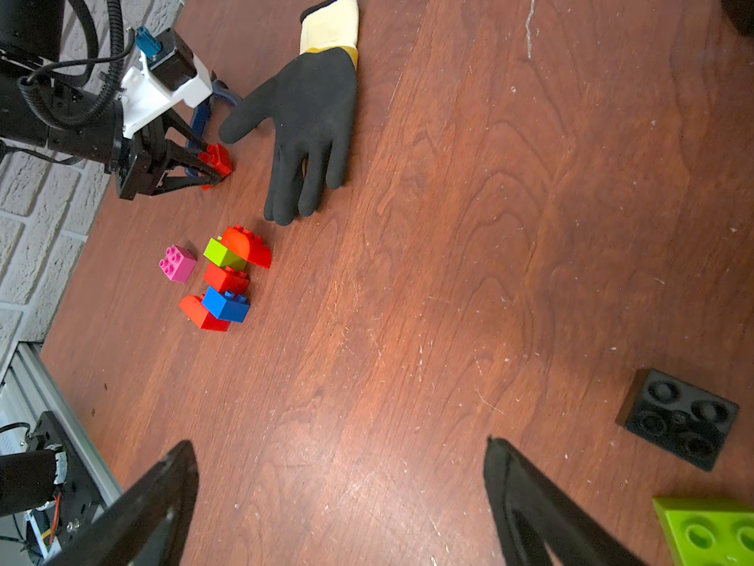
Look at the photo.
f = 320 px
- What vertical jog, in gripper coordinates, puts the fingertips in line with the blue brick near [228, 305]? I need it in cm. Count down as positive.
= 7.1
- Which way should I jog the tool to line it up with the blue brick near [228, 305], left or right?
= left
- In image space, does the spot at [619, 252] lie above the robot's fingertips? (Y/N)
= Y
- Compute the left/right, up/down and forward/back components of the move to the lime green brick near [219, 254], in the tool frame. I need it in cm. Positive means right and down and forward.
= -12.8, 3.6, 23.3
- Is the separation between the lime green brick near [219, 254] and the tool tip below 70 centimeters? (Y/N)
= Y
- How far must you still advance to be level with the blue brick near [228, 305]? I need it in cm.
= 19.9
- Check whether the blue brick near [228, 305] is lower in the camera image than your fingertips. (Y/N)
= N
